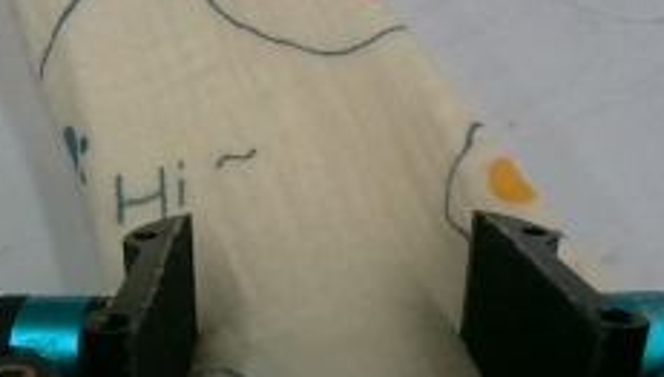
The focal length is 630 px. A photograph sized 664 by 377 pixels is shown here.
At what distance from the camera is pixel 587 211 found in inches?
5.05

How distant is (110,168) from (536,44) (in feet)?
0.328

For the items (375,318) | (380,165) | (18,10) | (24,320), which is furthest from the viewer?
(18,10)

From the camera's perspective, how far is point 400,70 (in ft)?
0.454

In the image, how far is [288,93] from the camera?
139 mm

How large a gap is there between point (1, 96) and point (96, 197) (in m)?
0.042

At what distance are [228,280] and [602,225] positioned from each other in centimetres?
7.3

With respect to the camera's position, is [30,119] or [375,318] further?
[30,119]

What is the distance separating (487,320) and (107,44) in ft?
0.353

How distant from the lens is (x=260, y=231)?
0.113m

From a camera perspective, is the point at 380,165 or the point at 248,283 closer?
the point at 248,283

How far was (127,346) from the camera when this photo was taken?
0.206ft

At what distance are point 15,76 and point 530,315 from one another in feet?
0.412

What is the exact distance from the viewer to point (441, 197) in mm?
118

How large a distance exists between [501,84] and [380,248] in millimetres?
56

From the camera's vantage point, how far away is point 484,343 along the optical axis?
0.090 metres

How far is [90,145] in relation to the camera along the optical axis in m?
0.126

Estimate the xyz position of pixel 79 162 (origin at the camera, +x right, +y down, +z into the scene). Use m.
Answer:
(-0.053, -0.005, 0.126)

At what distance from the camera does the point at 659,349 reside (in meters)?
0.075

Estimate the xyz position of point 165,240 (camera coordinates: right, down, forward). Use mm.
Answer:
(-23, 7, 86)

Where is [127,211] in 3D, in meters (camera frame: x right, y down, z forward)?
(-0.037, 0.004, 0.111)

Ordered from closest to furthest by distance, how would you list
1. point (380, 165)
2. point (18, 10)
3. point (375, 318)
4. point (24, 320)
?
point (24, 320) → point (375, 318) → point (380, 165) → point (18, 10)

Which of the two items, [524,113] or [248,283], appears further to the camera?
[524,113]
